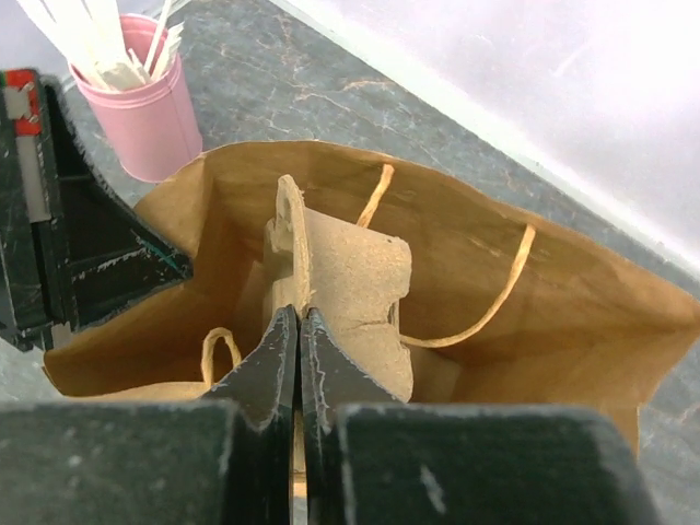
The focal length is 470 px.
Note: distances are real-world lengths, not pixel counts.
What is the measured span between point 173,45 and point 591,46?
16.76 inches

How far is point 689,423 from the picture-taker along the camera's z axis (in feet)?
1.756

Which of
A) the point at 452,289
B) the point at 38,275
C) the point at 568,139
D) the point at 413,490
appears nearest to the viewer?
the point at 413,490

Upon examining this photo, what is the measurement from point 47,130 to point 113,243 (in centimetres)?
6.5

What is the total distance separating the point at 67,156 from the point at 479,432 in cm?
18.4

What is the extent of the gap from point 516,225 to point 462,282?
0.059 meters

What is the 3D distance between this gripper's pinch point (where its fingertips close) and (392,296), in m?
0.037

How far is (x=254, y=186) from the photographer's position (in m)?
0.264

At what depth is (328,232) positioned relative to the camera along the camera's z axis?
15.6 centimetres

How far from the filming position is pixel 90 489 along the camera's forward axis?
0.029 m

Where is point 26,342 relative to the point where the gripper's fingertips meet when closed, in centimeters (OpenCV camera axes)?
(-10.2, 1.2, 1.3)

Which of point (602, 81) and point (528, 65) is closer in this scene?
point (602, 81)

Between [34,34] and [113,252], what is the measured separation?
0.583 metres

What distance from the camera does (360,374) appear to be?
0.092 metres

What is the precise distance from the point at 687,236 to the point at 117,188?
69.1cm

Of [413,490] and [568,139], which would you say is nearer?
[413,490]

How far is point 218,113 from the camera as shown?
0.614m

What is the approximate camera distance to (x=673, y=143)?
53.6cm

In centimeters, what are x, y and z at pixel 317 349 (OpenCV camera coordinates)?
(-0.7, 1.9, 10.5)

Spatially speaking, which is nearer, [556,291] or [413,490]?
[413,490]

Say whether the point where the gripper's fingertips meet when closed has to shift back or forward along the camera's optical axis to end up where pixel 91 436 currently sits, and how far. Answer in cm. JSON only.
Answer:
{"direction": "back", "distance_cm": 11.8}

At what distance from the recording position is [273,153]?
242 mm

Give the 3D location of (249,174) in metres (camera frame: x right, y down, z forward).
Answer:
(-0.055, -0.048, 0.254)

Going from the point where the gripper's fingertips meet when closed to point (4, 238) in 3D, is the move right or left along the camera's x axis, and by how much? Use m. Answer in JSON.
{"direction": "left", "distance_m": 0.096}

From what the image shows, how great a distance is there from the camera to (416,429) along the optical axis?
0.109 ft

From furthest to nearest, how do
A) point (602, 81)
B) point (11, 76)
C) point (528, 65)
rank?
point (528, 65) > point (602, 81) > point (11, 76)

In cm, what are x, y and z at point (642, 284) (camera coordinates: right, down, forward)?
(13.8, 1.1, 23.8)
